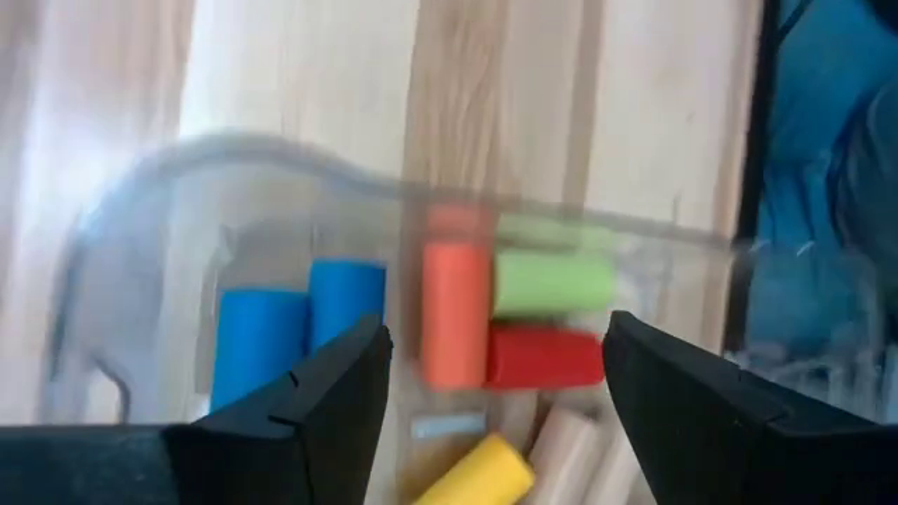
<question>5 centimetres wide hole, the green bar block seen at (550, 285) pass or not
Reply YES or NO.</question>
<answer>YES</answer>
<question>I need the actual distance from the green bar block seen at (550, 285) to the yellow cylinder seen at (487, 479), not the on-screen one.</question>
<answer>9.2 centimetres</answer>
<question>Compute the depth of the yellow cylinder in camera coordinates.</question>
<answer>20.4 centimetres</answer>
